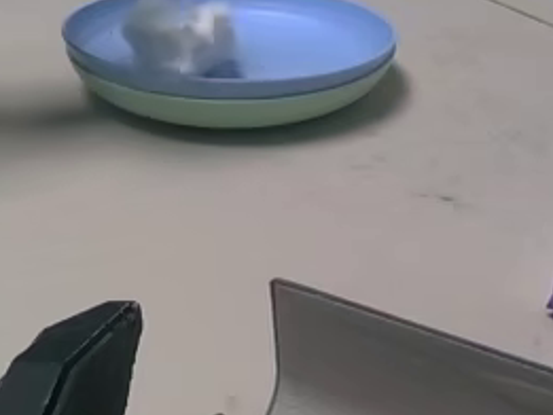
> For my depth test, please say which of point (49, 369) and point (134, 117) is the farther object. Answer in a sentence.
Comparing how far point (49, 369) and point (134, 117) are from the camera, the farther is point (134, 117).
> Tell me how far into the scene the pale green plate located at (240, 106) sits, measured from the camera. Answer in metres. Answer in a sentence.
As far as I can tell, the pale green plate located at (240, 106) is 0.425 meters from the camera.
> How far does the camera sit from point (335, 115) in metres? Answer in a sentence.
Relative to the camera, point (335, 115) sits at a depth of 0.477 meters.
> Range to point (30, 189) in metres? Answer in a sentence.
Point (30, 189) lies at roughly 0.394 meters from the camera.
